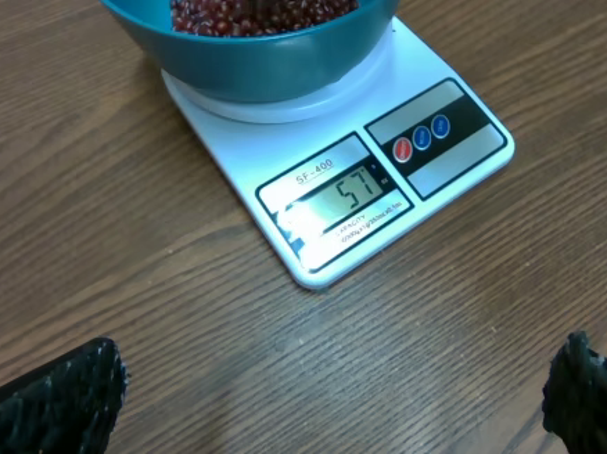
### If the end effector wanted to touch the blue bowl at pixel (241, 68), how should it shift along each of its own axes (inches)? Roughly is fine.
2 left; 2 up; 5 forward

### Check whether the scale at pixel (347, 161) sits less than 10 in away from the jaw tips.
Yep

